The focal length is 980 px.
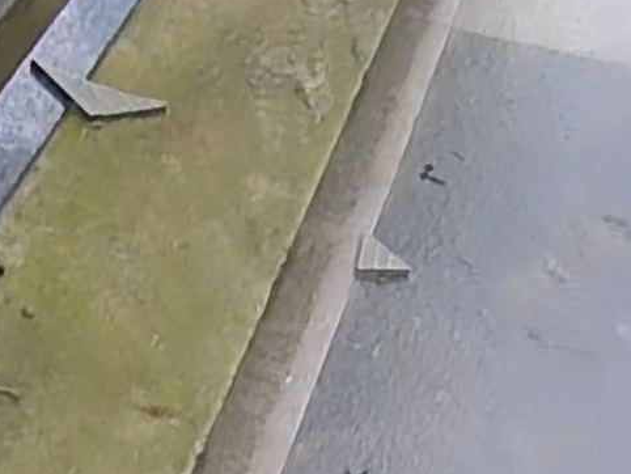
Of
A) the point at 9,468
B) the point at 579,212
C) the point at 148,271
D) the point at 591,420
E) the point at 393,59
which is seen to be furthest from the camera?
the point at 393,59

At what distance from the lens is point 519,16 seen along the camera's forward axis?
196.4cm

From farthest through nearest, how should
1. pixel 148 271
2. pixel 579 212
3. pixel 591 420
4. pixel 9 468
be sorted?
pixel 579 212, pixel 591 420, pixel 148 271, pixel 9 468

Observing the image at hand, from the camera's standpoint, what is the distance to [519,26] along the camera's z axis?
194.8cm

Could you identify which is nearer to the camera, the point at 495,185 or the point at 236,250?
the point at 236,250

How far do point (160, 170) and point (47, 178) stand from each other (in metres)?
0.143

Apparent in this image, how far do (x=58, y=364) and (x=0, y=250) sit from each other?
0.172m

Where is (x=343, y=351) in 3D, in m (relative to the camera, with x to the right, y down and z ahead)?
(0.042, 0.175, 1.496)

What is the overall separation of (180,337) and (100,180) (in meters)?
0.256

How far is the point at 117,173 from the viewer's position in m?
1.238

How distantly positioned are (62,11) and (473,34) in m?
0.890

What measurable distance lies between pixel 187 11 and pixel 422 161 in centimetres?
51.3

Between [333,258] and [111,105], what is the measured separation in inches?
18.49

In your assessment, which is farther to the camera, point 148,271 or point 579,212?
point 579,212

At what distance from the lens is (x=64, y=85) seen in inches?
50.40

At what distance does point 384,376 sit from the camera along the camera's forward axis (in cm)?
146.7

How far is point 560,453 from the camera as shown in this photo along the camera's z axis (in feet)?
4.654

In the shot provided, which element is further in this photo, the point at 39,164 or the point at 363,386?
the point at 363,386

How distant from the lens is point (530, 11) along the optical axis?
6.450 ft

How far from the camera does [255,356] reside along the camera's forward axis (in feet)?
4.859

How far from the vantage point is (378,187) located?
167.7 centimetres

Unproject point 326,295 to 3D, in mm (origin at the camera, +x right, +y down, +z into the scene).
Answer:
(17, 93, 1553)

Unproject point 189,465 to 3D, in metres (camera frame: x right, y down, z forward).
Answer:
(-0.132, 0.238, 1.010)
